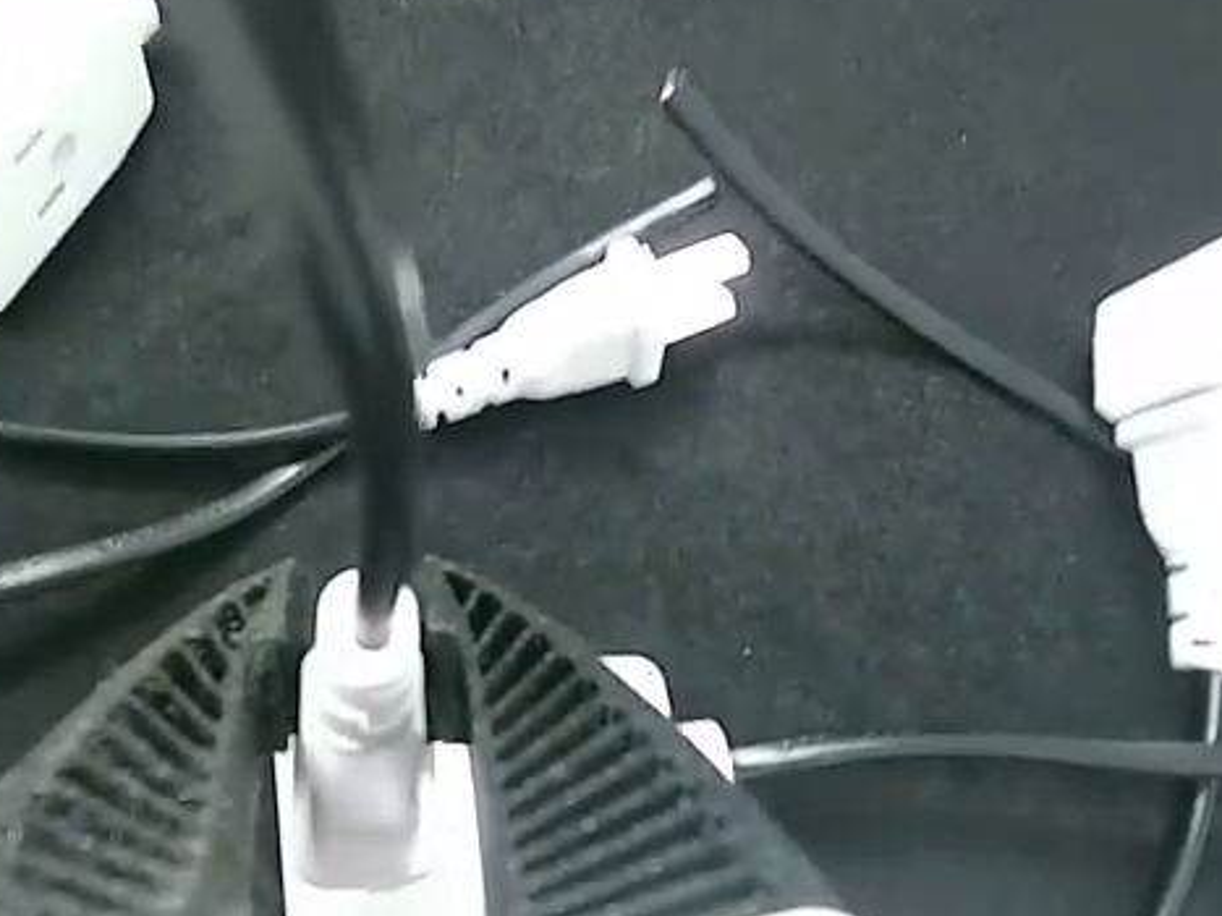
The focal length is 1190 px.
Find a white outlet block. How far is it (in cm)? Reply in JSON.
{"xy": [385, 883], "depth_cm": 12.7}
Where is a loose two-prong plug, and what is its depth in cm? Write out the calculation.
Pixel: (582, 333)
Edge pixels: (490, 407), (735, 239)
Span in the image = √((735 - 490)² + (407 - 239)²) = 297 px
Actual span ≈ 4.3 cm
Depth = focal length · actual span / span in the image = 1190 · 4.3 / 297 = 17.2 cm
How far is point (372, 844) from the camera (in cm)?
12.3
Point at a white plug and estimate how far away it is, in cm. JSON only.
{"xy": [357, 713], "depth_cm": 11.3}
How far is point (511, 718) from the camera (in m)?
0.104
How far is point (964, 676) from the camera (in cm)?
16.9
